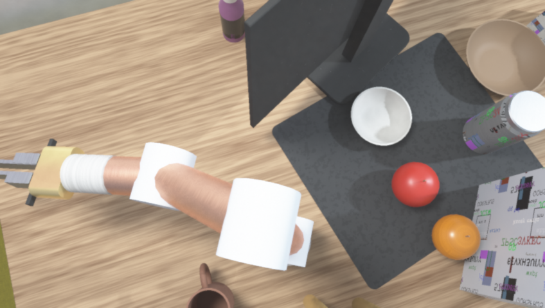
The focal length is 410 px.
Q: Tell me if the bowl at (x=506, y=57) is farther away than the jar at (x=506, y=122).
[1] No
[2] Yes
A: [2]
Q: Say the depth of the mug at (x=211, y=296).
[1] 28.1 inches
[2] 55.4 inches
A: [1]
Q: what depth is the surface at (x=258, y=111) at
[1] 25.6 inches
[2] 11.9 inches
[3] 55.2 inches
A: [1]
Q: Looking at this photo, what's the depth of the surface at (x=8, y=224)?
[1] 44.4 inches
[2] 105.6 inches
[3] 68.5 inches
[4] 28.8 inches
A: [4]
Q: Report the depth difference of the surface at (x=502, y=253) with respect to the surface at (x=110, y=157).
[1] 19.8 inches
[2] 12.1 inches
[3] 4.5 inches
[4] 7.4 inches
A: [3]
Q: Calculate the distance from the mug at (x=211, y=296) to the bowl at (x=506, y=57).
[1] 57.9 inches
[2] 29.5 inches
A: [2]
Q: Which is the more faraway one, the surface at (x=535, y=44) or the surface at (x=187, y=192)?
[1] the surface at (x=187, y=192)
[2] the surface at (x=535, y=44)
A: [2]
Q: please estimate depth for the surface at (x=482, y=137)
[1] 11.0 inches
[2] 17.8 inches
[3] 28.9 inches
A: [3]
